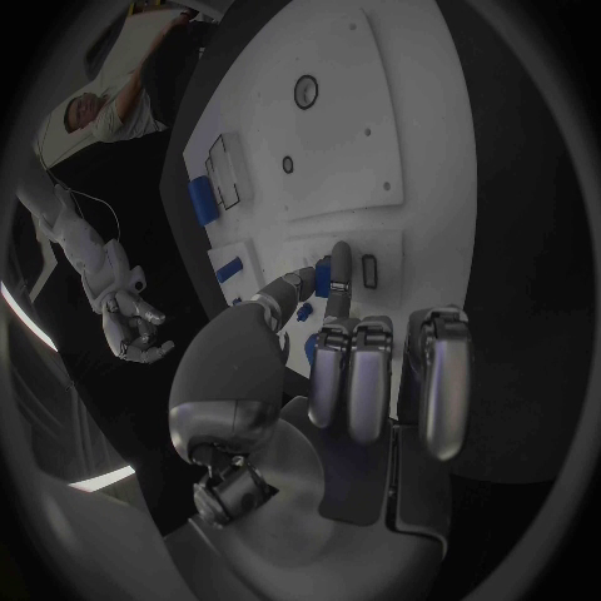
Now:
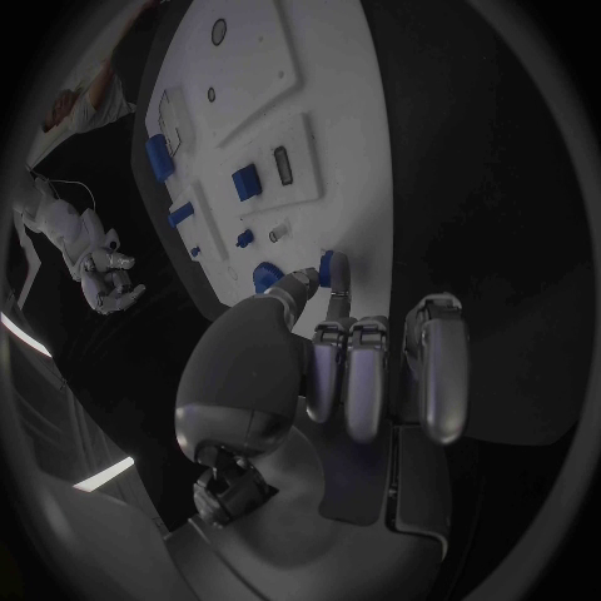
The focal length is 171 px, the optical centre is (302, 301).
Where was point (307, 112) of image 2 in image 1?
[401, 228]
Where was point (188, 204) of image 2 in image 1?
[236, 260]
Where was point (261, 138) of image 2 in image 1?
[349, 238]
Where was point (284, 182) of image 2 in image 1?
[367, 286]
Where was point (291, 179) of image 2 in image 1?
[375, 286]
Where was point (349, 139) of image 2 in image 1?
[435, 267]
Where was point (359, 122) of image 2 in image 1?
[447, 255]
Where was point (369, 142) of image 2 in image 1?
[451, 274]
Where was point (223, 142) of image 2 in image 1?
[297, 220]
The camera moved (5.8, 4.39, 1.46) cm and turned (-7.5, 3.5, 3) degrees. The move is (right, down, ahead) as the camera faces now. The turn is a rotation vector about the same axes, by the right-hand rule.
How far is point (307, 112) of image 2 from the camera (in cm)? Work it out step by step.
Match in image 1: (401, 228)
Lens distortion: too large to triangulate
Depth by eye ~ 8.8 cm
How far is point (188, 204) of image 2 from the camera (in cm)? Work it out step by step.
Match in image 1: (236, 260)
Lens distortion: too large to triangulate
Depth by eye ~ 20.2 cm
